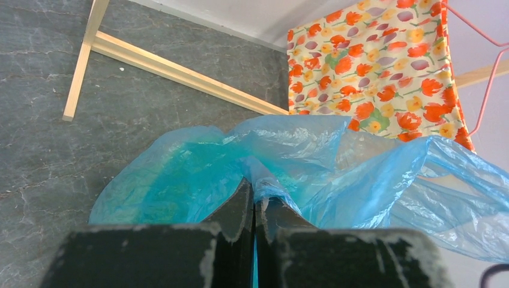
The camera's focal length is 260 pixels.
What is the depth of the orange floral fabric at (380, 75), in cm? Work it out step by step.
Actual size ~ 36.0 cm
Edges: (289, 75), (452, 75)
Size in the image = 452 - 289 = 163 px
Depth = focal length * actual size / size in the image = 260 * 36.0 / 163 = 57.4 cm
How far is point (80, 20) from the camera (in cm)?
43.1
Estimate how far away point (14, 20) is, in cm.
37.2
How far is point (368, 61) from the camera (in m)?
0.56
